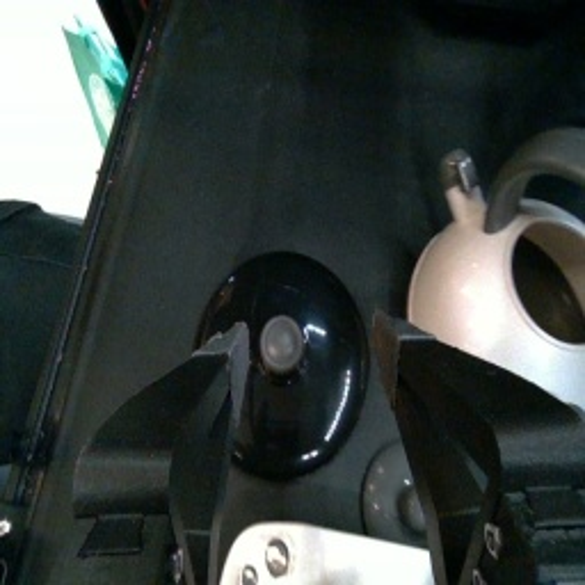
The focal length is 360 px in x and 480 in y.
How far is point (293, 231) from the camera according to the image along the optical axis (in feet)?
0.960

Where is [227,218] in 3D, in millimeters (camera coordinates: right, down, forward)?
(-54, -47, 298)

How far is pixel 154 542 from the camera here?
67mm

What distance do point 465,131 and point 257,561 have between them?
1.043ft

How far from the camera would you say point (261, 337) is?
0.231 m

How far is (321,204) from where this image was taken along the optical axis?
0.992 feet

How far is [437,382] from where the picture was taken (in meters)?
0.093

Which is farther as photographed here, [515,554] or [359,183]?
[359,183]

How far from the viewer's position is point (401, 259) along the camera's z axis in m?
0.284

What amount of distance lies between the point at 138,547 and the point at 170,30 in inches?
16.29

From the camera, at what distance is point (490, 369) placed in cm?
9.3

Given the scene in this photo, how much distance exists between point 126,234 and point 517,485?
293 millimetres

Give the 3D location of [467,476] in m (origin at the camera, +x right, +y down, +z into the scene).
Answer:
(0.052, 0.041, 0.105)

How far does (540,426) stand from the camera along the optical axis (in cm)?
7.2

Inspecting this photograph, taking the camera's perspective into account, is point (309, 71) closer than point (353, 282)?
No

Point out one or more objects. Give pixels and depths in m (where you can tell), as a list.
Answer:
- black lid (286, 387): 0.236 m
- white kettle (515, 254)

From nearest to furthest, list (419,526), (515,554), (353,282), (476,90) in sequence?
(515,554)
(419,526)
(353,282)
(476,90)

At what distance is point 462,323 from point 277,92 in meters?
0.236
